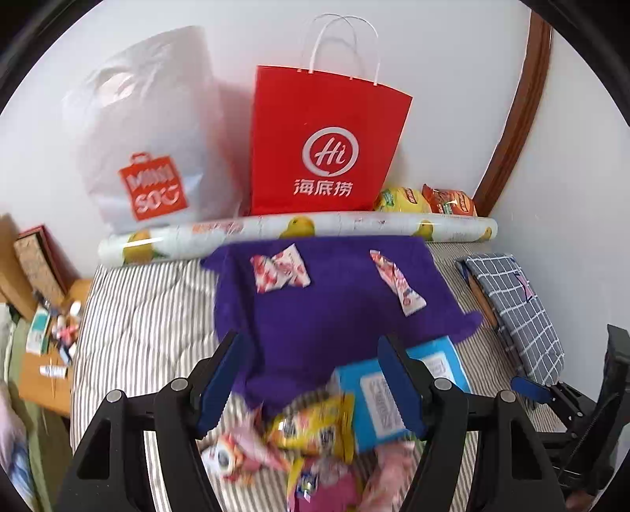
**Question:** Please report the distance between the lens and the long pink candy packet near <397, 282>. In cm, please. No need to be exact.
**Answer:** I'd say 36 centimeters.

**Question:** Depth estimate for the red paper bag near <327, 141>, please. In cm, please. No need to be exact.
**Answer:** Estimated at 31 centimeters.

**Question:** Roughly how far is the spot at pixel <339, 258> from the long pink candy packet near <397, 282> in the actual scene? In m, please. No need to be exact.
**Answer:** roughly 0.10 meters

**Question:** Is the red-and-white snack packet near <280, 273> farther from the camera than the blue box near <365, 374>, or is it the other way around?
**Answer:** I'd go with the red-and-white snack packet.

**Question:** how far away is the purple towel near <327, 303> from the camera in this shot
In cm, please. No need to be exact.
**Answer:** Depth: 33 centimeters.

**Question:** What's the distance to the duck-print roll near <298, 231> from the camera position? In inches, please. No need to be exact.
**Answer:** 14 inches or so.

